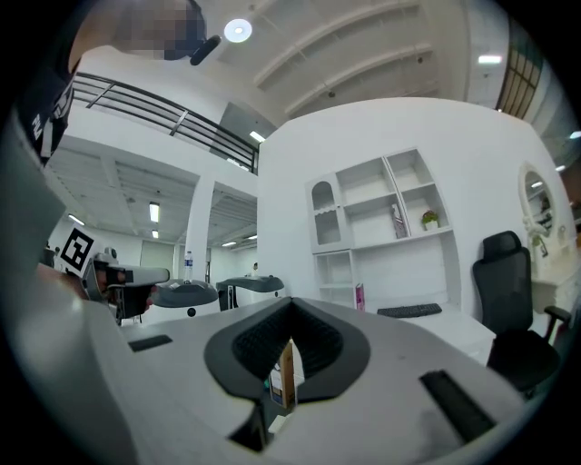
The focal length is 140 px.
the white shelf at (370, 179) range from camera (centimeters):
114.2
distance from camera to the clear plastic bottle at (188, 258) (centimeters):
89.4
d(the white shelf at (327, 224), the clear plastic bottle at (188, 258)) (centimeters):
111.7
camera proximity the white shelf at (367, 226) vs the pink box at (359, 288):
pink box
